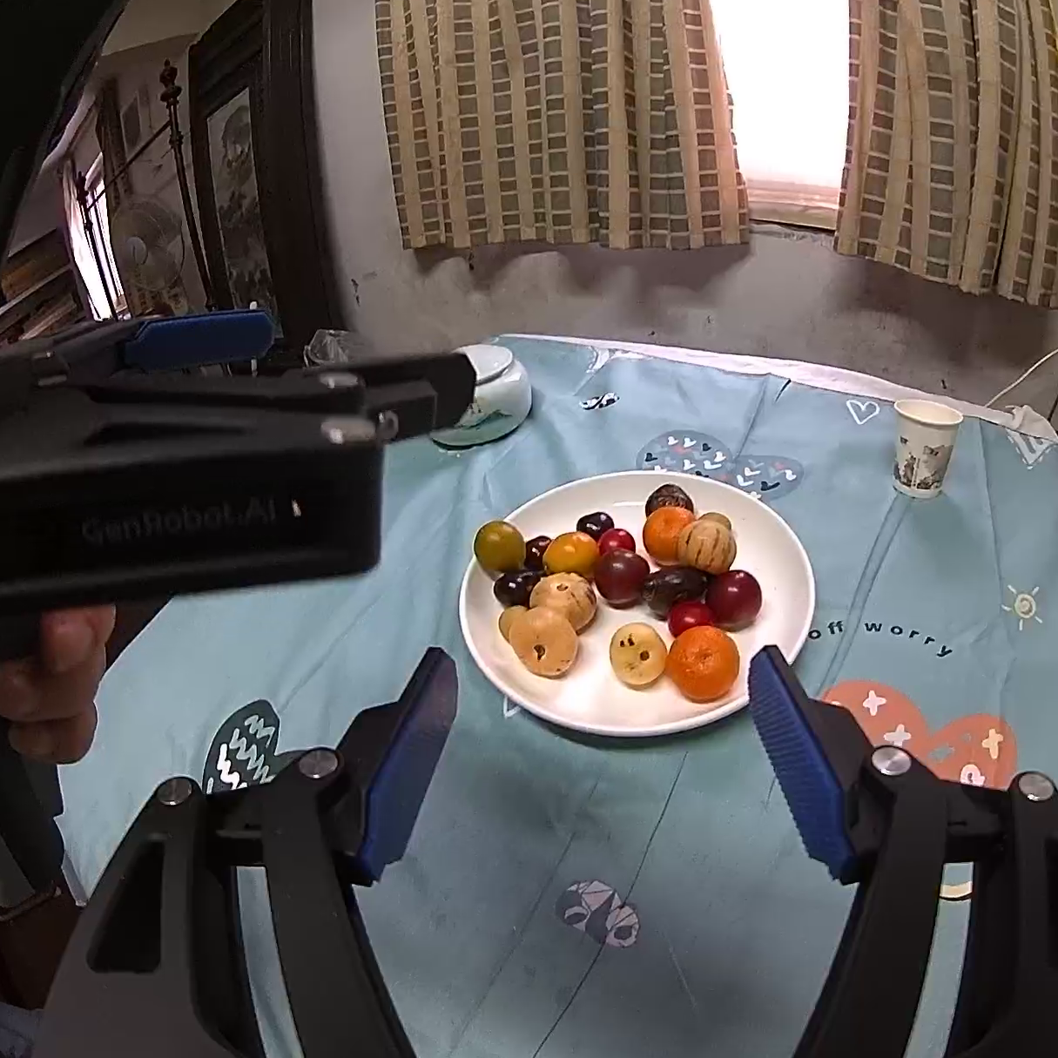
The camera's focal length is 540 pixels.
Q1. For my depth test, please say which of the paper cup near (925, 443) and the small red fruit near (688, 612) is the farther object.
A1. The paper cup is the more distant one.

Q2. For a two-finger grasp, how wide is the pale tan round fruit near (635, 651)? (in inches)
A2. Around 1.4 in, I'd say.

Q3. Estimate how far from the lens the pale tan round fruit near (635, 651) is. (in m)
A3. Depth: 0.323 m.

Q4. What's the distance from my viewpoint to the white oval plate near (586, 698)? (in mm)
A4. About 336 mm from the camera.

